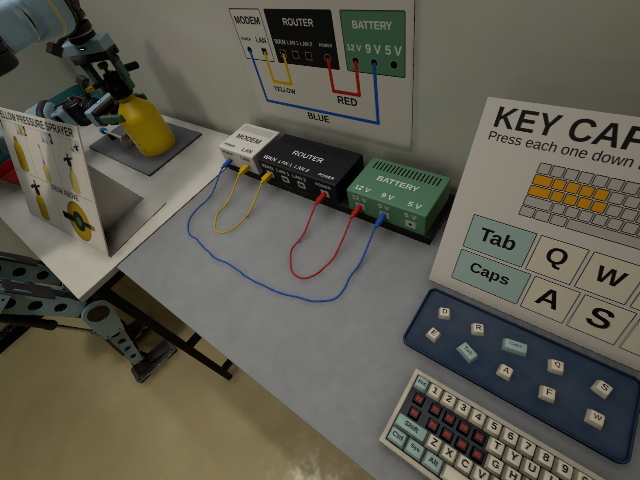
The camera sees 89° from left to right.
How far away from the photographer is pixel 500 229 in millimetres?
481

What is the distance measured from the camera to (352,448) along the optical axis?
44.9 centimetres

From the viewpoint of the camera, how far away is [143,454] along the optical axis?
4.044 feet

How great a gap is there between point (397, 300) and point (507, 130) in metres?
0.310

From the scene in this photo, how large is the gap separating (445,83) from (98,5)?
105.2 centimetres

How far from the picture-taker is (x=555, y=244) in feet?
1.459

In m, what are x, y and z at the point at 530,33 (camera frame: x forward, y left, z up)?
(0.409, -0.266, 0.261)

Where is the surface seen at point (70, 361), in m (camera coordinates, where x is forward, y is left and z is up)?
(1.554, 1.198, -0.583)

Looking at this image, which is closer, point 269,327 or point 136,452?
point 269,327

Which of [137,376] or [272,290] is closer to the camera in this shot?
[272,290]

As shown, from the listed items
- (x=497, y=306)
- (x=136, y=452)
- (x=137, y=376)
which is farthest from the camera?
(x=137, y=376)

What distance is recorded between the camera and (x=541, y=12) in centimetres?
38.9

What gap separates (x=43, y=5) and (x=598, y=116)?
3.087 feet

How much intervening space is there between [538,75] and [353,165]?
1.131 ft

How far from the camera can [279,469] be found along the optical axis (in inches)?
43.89

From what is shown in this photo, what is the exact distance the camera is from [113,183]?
822 mm

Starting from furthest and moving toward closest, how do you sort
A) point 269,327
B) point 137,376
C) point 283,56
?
point 137,376 → point 283,56 → point 269,327

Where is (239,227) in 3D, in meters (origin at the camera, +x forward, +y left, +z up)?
(0.761, 0.189, 0.029)

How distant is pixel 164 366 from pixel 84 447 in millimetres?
393

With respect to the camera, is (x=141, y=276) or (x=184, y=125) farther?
(x=184, y=125)

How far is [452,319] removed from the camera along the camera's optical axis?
0.526 m

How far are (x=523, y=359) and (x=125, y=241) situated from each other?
86.8 centimetres

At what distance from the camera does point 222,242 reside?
2.435ft
